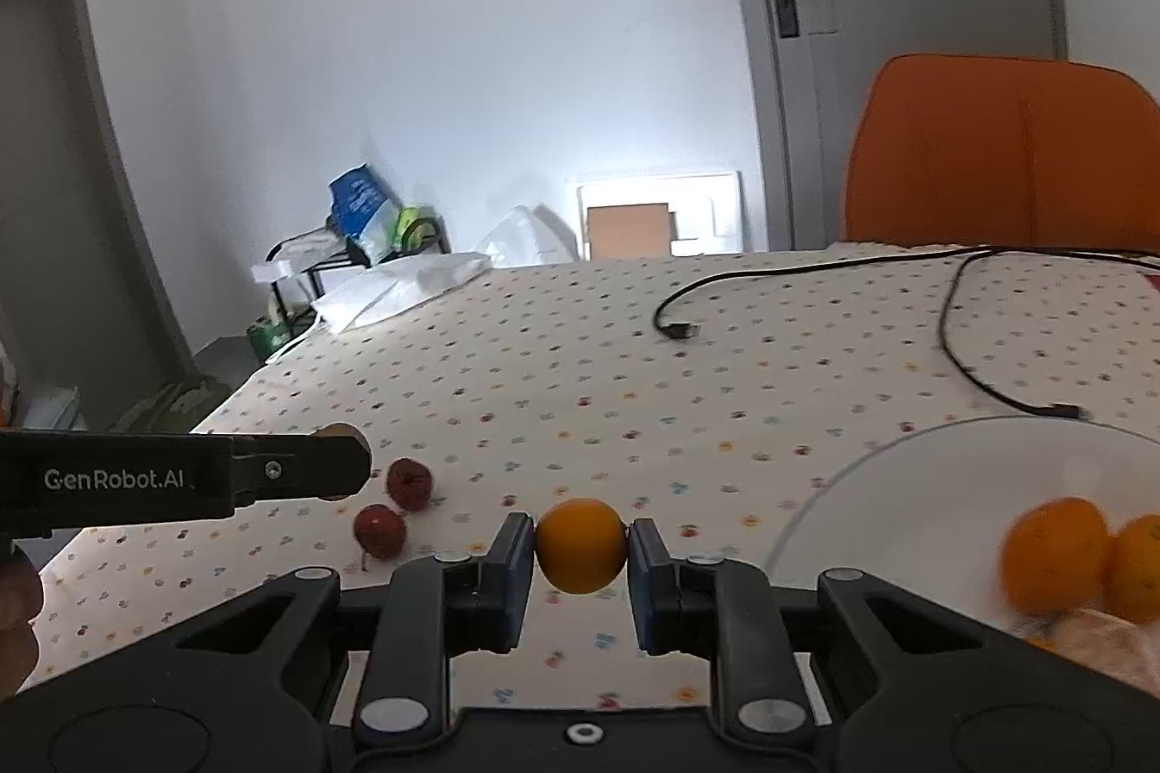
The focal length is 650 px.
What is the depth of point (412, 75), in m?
1.750
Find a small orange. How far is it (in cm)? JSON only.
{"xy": [578, 539], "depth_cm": 12.5}
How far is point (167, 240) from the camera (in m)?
2.369
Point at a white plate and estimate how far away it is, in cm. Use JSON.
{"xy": [923, 512], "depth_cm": 20.8}
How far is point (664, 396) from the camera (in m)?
0.356
